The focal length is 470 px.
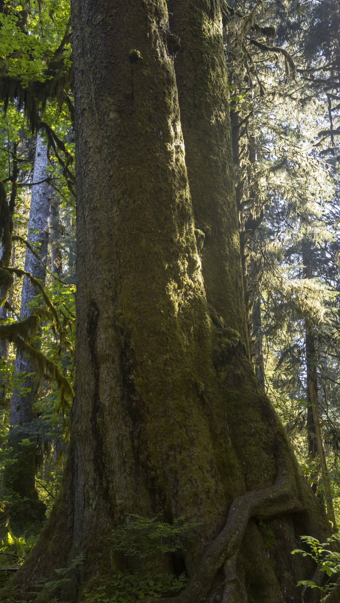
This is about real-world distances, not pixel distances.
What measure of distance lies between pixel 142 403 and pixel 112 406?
26cm

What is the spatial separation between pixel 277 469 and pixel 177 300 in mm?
1588

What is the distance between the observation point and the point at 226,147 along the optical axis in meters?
5.40

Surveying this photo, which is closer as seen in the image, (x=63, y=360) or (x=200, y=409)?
(x=200, y=409)

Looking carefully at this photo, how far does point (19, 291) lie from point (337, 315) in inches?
447

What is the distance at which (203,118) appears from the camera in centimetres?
528

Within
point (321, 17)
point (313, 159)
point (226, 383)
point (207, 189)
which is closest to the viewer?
point (226, 383)

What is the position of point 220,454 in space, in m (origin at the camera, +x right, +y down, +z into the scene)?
(0.40, 1.21, 3.72)

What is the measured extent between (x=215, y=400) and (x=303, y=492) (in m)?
0.98

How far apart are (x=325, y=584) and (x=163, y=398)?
1675 millimetres

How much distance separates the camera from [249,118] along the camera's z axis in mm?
10158

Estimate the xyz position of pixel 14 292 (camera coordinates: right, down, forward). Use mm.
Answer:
(-6522, -356, 19754)

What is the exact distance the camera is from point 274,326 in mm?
12362

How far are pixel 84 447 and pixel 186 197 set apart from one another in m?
2.35

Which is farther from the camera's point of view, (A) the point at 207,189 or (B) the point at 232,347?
(A) the point at 207,189

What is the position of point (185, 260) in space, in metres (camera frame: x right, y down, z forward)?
(0.13, -0.35, 4.15)

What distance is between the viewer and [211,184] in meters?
5.12

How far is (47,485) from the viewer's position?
39.9 ft

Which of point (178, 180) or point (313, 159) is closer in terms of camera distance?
point (178, 180)

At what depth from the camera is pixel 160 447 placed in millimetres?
3543

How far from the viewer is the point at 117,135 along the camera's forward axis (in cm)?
419

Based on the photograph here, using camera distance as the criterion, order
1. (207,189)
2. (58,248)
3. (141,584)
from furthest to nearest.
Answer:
(58,248) → (207,189) → (141,584)

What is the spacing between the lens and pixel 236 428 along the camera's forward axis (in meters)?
3.89
